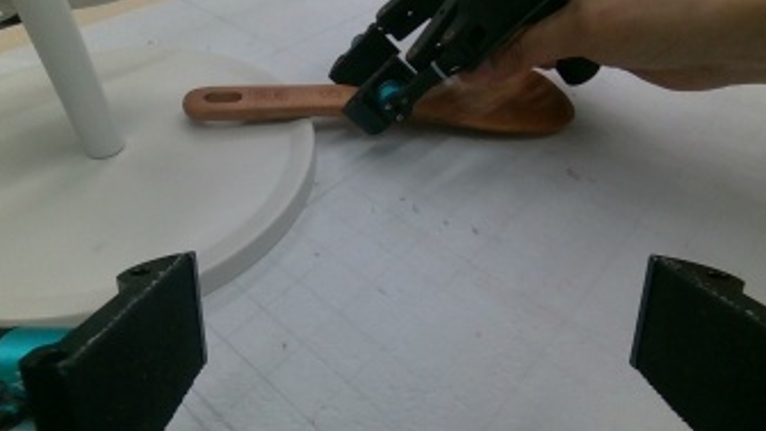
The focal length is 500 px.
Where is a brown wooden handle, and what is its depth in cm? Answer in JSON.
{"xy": [213, 103], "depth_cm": 25.7}
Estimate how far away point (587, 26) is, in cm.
22.9
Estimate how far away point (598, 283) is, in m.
0.214
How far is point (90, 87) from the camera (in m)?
0.219
